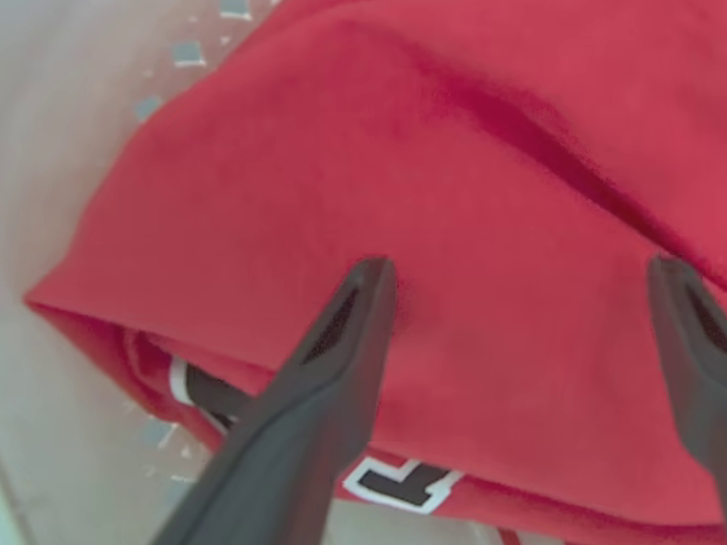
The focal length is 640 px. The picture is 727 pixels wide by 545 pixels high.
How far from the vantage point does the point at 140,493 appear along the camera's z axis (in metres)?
0.13

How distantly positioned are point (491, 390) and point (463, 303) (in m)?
0.02

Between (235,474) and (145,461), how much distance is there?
68mm

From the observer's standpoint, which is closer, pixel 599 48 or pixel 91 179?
pixel 599 48

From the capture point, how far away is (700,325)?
0.08m

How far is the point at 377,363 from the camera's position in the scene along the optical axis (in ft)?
0.32

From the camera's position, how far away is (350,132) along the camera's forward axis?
0.11 meters

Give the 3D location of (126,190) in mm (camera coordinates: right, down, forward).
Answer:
(-38, -14, 115)

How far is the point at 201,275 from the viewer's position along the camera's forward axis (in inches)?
4.53

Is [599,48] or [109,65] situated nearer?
[599,48]

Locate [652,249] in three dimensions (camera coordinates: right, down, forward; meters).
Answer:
(0.051, -0.004, 0.104)

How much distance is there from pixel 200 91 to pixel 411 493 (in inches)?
3.31

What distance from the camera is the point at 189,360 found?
12.6 cm

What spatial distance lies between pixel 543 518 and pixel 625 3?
9.5 cm

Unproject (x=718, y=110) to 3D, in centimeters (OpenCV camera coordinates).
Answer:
(5.8, -2.7, 9.3)

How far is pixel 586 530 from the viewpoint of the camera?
0.11m

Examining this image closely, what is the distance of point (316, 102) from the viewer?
0.346ft

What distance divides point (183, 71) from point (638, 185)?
0.09m

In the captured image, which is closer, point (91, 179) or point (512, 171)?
point (512, 171)

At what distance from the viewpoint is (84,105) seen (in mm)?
120
